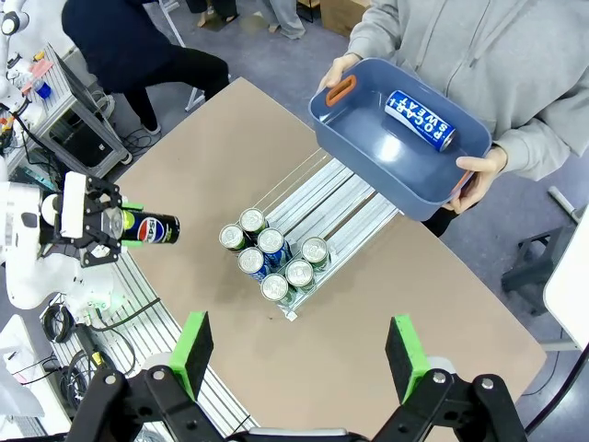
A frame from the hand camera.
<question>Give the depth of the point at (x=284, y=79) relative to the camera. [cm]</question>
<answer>204.3</answer>
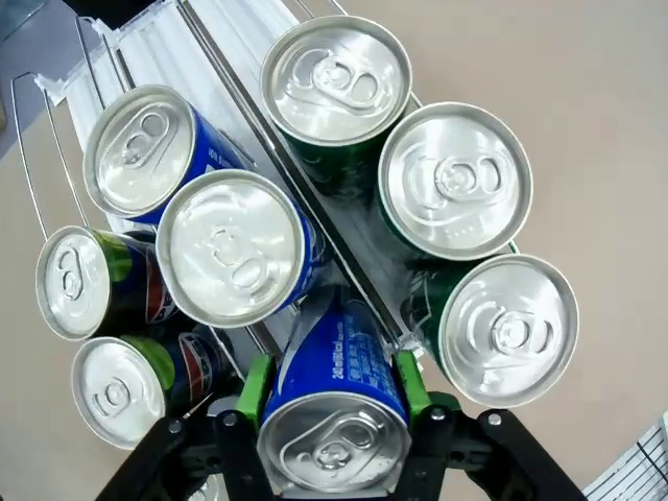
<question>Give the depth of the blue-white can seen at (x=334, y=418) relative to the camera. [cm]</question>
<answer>10.1</answer>
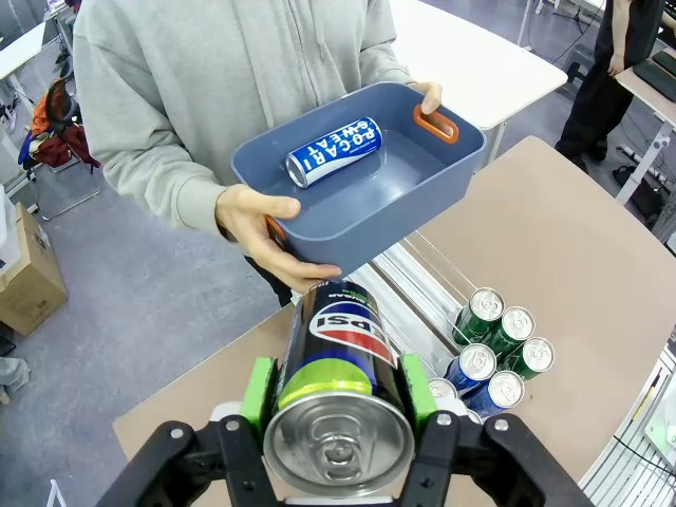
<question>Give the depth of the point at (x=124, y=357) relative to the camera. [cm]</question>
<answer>150.3</answer>
